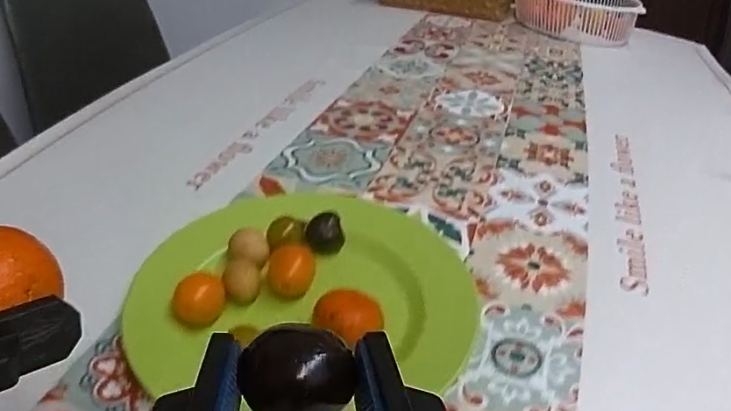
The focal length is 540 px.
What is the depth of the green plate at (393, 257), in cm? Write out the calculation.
Actual size ≈ 21.6 cm
Edges: (127, 296), (475, 291)
Apparent size = √((475 − 127)² + (296 − 291)²) = 348 px
Distance = focal length × actual size ÷ apparent size = 540 × 21.6 ÷ 348 = 33.5 cm
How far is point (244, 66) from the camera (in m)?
0.729
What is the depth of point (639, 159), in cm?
48.0
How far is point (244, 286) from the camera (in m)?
0.329
